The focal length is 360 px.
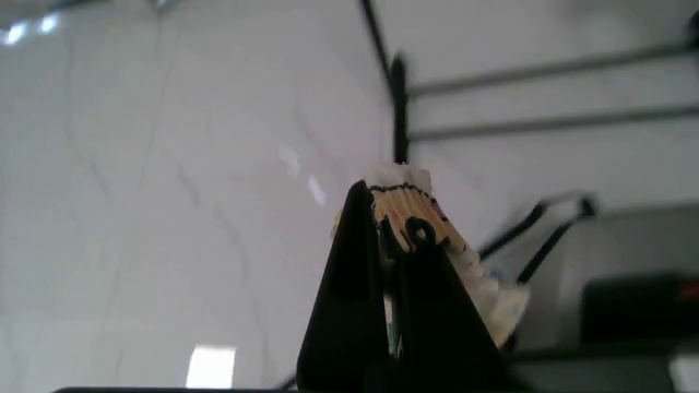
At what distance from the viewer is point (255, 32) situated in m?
1.265

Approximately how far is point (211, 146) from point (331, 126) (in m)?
0.401

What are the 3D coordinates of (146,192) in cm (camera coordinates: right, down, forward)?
(-63.4, -1.6, 113.9)

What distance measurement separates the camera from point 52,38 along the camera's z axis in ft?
5.128

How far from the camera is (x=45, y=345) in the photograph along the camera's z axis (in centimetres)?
103.7

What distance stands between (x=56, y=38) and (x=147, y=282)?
4.251 feet

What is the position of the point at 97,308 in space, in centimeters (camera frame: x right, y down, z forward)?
(-72.3, 32.5, 103.5)

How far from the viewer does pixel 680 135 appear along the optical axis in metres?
0.789

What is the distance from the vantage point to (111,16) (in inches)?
59.11

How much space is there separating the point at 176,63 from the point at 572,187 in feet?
4.391

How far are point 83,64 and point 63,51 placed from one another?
168 millimetres

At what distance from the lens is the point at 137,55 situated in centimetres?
138.3

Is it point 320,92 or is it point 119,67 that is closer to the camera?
point 320,92

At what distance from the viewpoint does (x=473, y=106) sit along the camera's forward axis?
94.5cm

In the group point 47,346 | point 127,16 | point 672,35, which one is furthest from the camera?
point 127,16

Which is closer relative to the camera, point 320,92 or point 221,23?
point 320,92

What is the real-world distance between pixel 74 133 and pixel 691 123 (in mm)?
1876

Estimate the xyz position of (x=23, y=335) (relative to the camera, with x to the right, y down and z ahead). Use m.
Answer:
(-0.970, 0.418, 1.069)

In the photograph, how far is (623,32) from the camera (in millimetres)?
912

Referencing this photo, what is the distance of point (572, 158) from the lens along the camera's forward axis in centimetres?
83.3

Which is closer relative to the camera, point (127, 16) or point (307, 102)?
point (307, 102)

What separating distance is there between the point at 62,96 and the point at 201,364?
49.10 inches

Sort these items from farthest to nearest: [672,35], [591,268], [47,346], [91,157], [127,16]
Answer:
[127,16]
[91,157]
[47,346]
[672,35]
[591,268]
